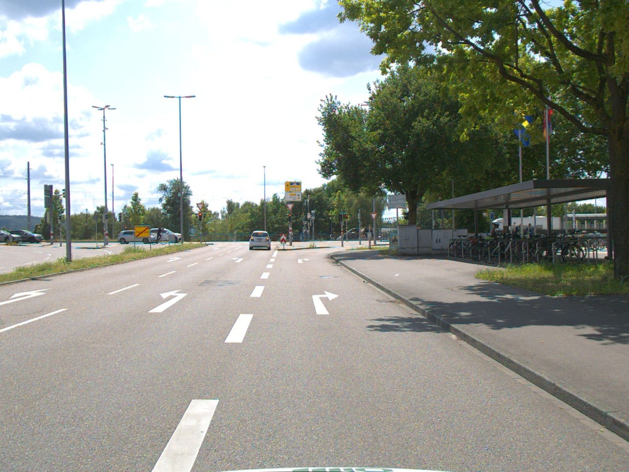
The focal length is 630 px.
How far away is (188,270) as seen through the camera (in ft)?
80.3

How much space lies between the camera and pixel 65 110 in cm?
2564

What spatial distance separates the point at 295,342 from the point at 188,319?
2897mm

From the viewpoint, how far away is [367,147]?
1398 inches

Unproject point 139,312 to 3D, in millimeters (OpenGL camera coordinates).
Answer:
(-3307, -1373, -11961)

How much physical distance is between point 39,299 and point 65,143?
1316 centimetres

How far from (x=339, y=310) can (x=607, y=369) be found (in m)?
6.37

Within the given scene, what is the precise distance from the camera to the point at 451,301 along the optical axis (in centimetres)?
1312

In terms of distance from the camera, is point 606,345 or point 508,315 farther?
point 508,315

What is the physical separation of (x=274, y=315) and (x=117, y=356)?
433cm

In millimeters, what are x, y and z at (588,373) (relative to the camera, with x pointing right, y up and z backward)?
(2802, -1336, -6518)

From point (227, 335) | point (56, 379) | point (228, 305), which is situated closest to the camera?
point (56, 379)

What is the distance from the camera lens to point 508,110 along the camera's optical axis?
1616cm

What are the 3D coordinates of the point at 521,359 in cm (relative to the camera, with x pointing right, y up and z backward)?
(240, -137, -739)

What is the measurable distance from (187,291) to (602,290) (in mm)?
9701

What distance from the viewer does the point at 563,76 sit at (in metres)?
14.6

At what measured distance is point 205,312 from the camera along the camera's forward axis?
12042 millimetres

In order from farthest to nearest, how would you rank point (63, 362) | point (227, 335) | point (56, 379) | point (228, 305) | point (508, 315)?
point (228, 305)
point (508, 315)
point (227, 335)
point (63, 362)
point (56, 379)

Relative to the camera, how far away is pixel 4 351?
313 inches

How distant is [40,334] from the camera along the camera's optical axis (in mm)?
9283

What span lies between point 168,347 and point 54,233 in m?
66.9

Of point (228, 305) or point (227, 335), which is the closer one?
point (227, 335)

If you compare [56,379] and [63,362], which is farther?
[63,362]
